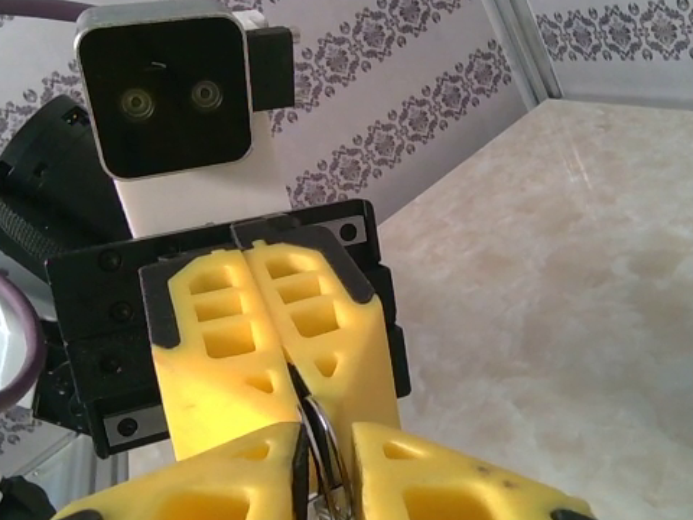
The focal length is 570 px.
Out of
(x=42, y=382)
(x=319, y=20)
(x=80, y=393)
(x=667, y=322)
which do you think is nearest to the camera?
(x=80, y=393)

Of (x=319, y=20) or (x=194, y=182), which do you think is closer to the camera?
(x=194, y=182)

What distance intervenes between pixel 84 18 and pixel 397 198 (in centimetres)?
69.3

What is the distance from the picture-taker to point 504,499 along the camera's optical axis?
68 mm

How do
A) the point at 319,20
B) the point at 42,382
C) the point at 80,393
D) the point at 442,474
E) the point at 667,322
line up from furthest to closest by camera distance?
the point at 319,20
the point at 667,322
the point at 42,382
the point at 80,393
the point at 442,474

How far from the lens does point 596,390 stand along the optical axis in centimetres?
40.1

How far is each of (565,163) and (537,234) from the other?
0.12 metres

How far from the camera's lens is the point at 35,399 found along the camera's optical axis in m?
0.27

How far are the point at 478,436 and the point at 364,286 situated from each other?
12.88 inches

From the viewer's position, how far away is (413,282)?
2.027ft

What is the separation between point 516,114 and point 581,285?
17.09 inches

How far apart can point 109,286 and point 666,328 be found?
38.9cm

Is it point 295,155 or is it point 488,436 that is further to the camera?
point 295,155

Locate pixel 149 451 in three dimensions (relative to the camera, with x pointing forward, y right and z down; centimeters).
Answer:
(62.1, -21.6, 20.9)

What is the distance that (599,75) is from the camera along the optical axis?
0.73 meters

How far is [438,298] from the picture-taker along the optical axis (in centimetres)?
57.3

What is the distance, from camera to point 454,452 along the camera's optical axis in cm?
8.0

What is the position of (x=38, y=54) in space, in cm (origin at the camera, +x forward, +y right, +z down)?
(59.9, -33.9, -22.7)

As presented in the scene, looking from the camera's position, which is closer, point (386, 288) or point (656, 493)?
point (386, 288)

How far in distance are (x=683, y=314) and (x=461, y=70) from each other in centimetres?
49.2

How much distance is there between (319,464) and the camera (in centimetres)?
9.9

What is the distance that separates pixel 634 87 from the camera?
2.278 ft

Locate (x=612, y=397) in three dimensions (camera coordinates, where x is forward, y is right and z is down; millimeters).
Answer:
(391, 179, 93)
